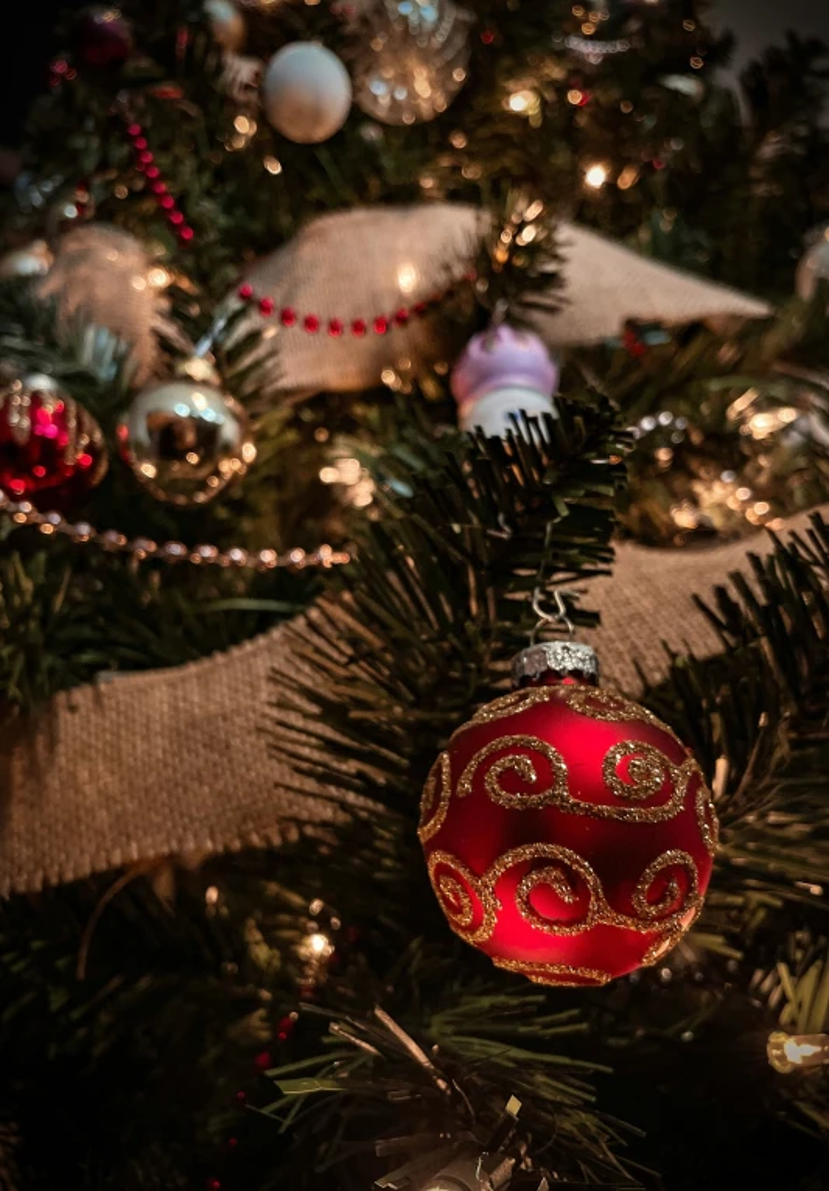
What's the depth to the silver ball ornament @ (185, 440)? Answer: It's 48.6 centimeters away.
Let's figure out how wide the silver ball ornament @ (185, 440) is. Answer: It's about 5.0 centimeters across.
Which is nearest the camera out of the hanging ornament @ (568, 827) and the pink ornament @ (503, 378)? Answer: The hanging ornament, it seems.
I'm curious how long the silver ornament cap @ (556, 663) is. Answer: About 2.3 centimeters.
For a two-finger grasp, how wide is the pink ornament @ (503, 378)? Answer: Close to 4.1 centimeters.
